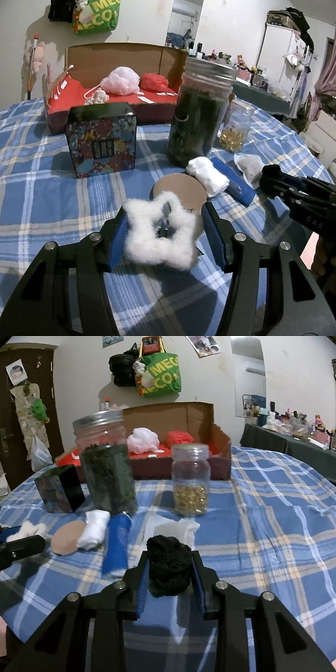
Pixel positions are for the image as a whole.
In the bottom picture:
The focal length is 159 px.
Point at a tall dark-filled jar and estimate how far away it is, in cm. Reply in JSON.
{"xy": [107, 465], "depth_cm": 14.5}
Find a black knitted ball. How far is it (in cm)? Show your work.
Position in the image: (169, 566)
Opposite edges: (149, 566), (192, 564)
Size in pixels = sqrt((192 - 149)**2 + (566 - 564)**2) = 43 px
Real size ~ 2.9 cm
Distance from the camera = focal length * real size / size in pixels = 159 * 2.9 / 43 = 10.7 cm
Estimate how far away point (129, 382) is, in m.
0.87
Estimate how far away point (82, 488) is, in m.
0.26
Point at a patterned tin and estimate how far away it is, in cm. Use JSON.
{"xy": [59, 491], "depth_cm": 18.8}
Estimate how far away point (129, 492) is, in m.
0.18
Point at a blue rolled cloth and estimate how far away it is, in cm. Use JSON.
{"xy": [116, 548], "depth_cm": 13.6}
